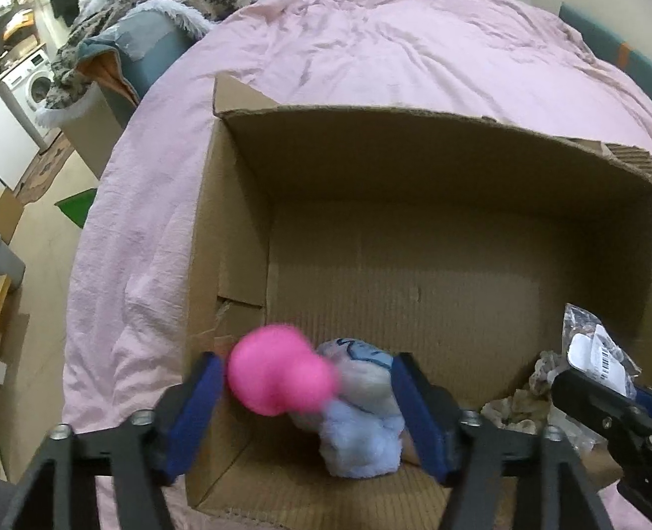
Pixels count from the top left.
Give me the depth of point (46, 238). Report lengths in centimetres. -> 103.1 cm
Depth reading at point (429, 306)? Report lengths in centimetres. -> 20.1 cm
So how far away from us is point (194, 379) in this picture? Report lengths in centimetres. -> 9.1 cm
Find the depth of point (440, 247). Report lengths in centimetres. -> 20.8 cm
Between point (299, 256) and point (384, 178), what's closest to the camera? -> point (384, 178)
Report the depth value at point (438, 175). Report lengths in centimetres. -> 16.8 cm
